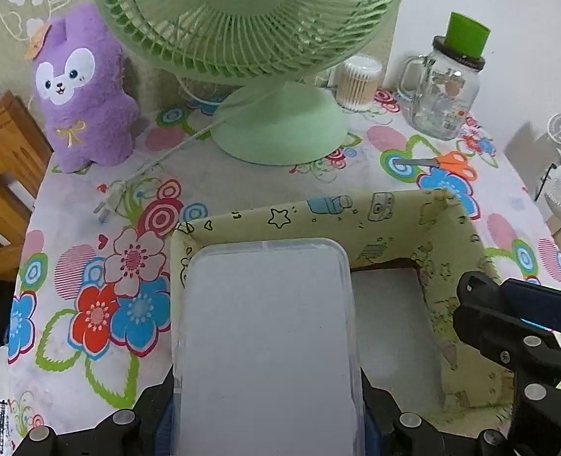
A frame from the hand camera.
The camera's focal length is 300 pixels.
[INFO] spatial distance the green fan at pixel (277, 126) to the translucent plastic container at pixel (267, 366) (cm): 30.9
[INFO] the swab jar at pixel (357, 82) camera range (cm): 36.9
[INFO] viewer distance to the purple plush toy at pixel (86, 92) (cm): 26.7
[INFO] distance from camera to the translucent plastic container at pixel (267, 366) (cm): 7.9
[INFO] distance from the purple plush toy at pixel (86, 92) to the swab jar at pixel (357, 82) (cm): 33.7
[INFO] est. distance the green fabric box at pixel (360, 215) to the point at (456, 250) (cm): 7.7
